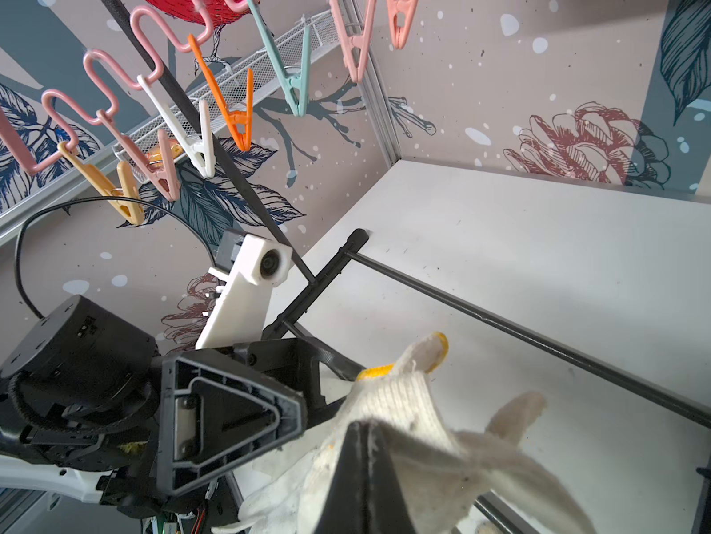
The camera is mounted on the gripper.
> I want to know how far pixel 302,303 is from pixel 545,327. Measure in metres. Answer in a sentence.
The Euclidean distance from pixel 302,303 to pixel 545,327 measures 0.417 m.
> I want to know how far pixel 558,58 is from pixel 300,375. Measure in metres. Answer in a sentence.
The Euclidean distance from pixel 558,58 to pixel 300,375 measures 0.594 m.
> I want to know how far pixel 303,415 is from pixel 254,384. Measure in metres. Answer in a sentence.
The Euclidean distance from pixel 303,415 to pixel 254,384 measures 0.030 m.
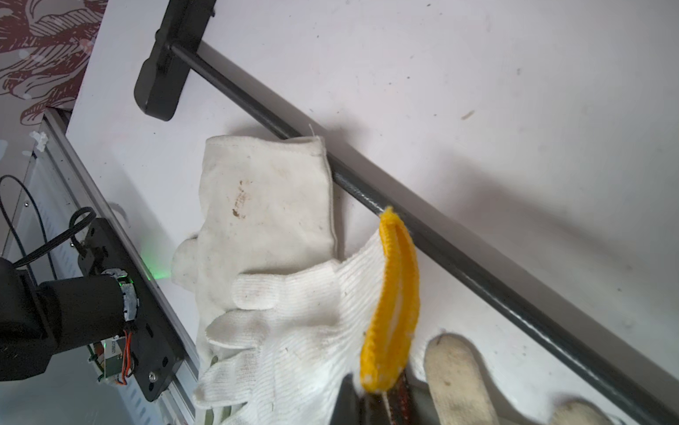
> I want to know how far pixel 57,323 is from pixel 329,241. Measure in metres. Answer in a sentence.
The Euclidean distance from pixel 57,323 to pixel 329,241 measures 0.259 m.
> I want to know how far pixel 189,335 is from pixel 395,251. Measure in metres. Answer in a sentence.
The Euclidean distance from pixel 189,335 to pixel 395,251 measures 0.262 m.
> I want to know how far pixel 479,382 is from pixel 596,256. Measure in metres. Answer in a sentence.
The Euclidean distance from pixel 479,382 to pixel 596,256 measures 0.085 m.
